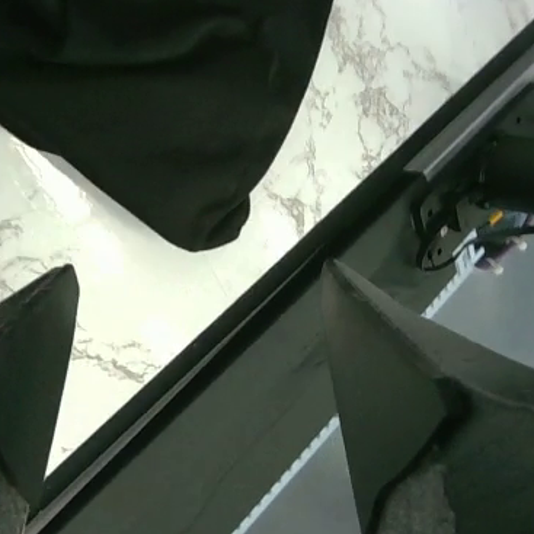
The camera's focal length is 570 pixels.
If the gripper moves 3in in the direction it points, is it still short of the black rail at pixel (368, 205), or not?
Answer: Yes
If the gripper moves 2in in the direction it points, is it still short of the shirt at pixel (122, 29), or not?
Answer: Yes
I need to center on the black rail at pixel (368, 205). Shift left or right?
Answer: The answer is right.
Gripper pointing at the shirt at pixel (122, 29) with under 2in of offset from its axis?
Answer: Yes
